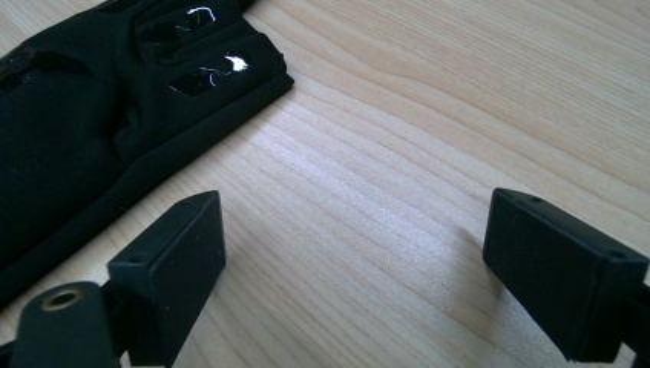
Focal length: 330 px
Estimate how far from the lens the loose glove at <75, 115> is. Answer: The loose glove at <75, 115> sits about 4.5 inches away.
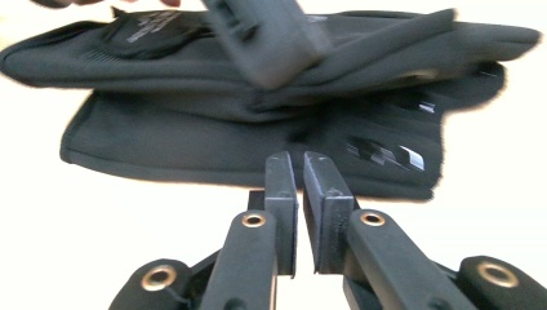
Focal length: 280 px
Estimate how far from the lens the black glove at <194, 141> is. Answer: The black glove at <194, 141> sits about 5.1 inches away.
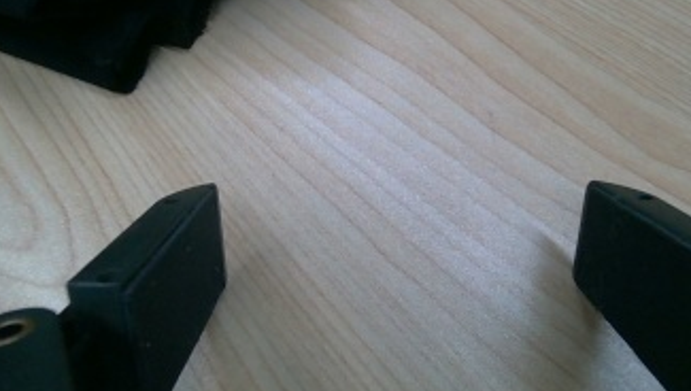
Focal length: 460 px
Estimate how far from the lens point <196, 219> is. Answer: Point <196, 219> sits about 3.1 inches away.
